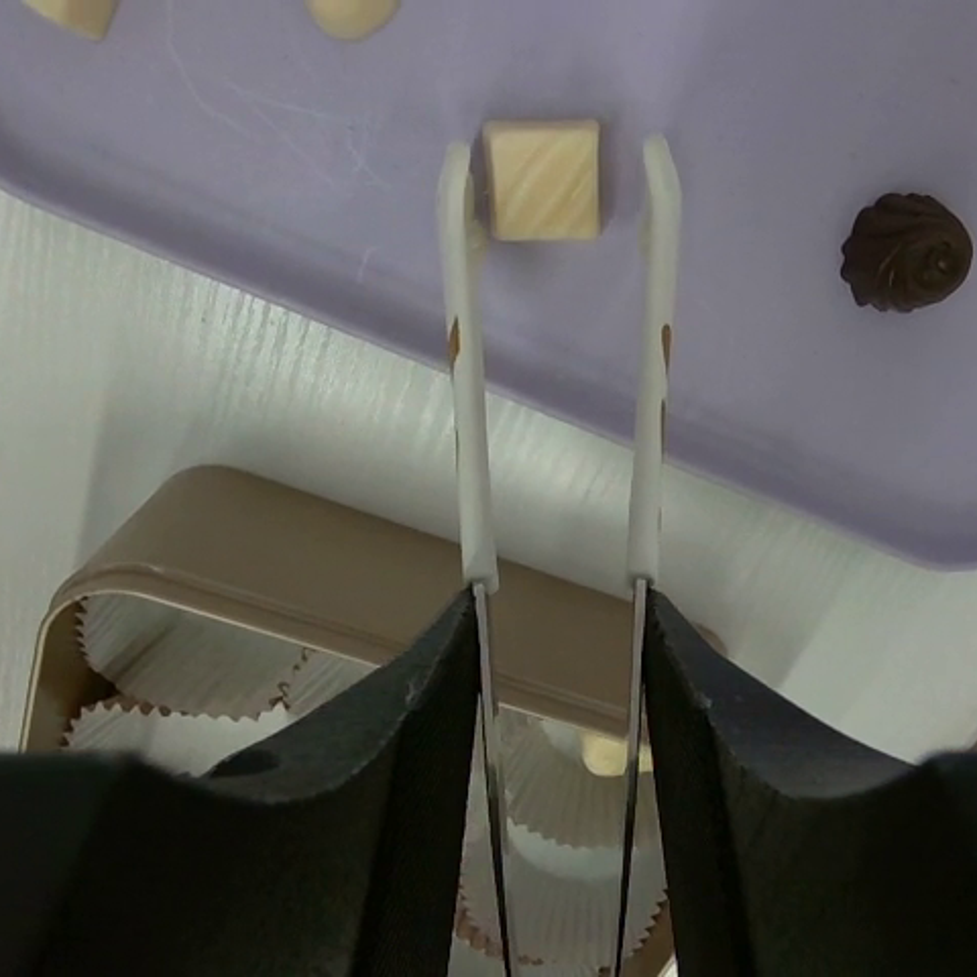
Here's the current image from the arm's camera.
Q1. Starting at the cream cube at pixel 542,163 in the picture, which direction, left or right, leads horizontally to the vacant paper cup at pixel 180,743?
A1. left

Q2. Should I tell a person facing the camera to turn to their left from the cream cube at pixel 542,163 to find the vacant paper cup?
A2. no

